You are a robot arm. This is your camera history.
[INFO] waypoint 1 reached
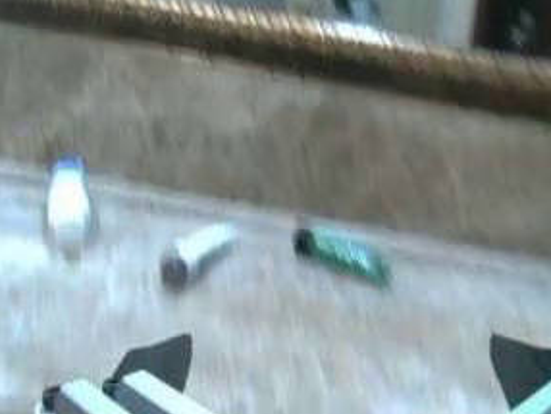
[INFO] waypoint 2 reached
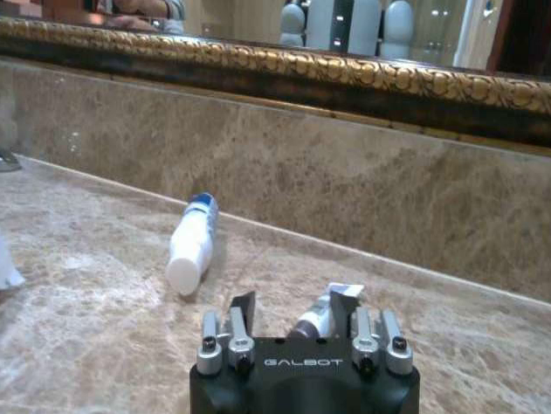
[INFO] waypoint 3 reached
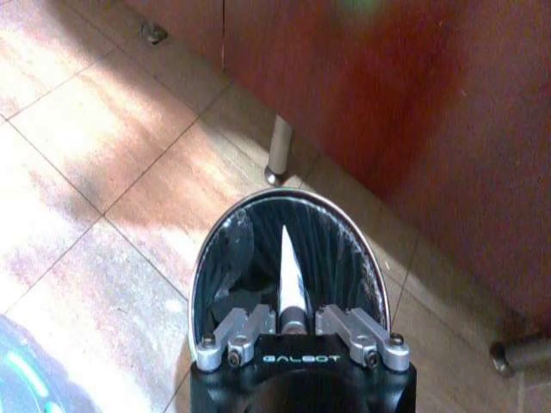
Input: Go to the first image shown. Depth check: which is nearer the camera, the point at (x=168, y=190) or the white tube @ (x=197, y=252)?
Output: white tube @ (x=197, y=252)
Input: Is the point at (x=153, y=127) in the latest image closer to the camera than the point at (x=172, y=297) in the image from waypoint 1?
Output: No.
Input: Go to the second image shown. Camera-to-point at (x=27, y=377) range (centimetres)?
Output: 15.8
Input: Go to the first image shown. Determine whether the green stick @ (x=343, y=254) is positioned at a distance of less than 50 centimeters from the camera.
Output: No.
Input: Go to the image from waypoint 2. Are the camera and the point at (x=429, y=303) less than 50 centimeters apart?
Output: Yes.
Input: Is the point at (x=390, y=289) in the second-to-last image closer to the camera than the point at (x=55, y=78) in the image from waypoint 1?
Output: Yes.
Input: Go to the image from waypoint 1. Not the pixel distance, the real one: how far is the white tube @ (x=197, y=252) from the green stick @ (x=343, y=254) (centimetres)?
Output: 15.2
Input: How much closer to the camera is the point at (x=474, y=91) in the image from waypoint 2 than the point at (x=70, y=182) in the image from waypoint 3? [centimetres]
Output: 51.9
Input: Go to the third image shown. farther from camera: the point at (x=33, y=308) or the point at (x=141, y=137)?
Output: point at (x=141, y=137)
